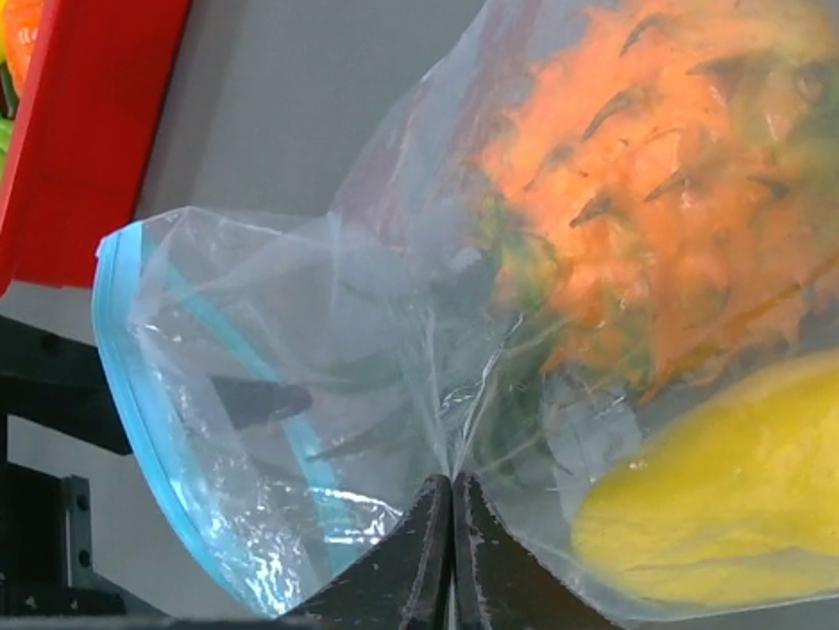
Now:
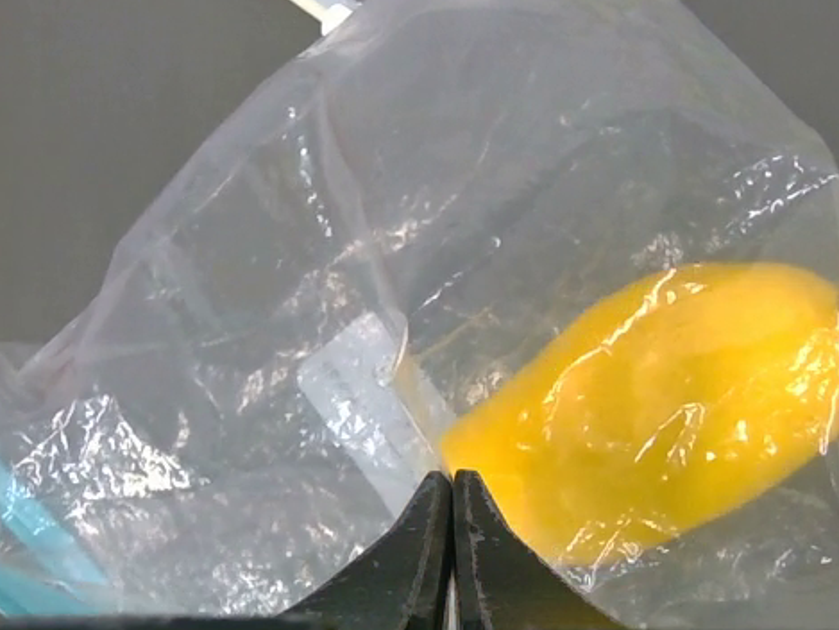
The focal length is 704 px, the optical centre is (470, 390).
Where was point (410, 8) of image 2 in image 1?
out of view
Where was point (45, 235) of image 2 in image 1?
[346, 91]
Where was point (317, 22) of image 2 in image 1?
out of view
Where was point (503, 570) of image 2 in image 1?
on the gripper
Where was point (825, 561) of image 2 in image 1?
out of view
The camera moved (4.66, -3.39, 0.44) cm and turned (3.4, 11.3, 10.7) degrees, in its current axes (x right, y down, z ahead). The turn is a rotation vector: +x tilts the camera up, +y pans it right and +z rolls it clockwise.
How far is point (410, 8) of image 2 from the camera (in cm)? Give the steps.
Same point in image 1: out of view, so can't triangulate
Depth: about 25.5 cm
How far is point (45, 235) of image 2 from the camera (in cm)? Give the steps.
Same point in image 1: (346, 91)
Lens distortion: small
Without the rotation = (346, 91) rotated by (-3.4, -11.3, -10.7) degrees = (148, 164)
Parallax in x = 148 - 45 = 103 px
Pixels from centre = 148 - 470 = -322 px
Depth = (focal length * move right - pixels from centre * move ahead) / parallax = (704 * 4.66 - (-322) * 0.44) / 103 = (3280.64 - (-141.68)) / 103 = 3422.32 / 103 = 33.2 cm
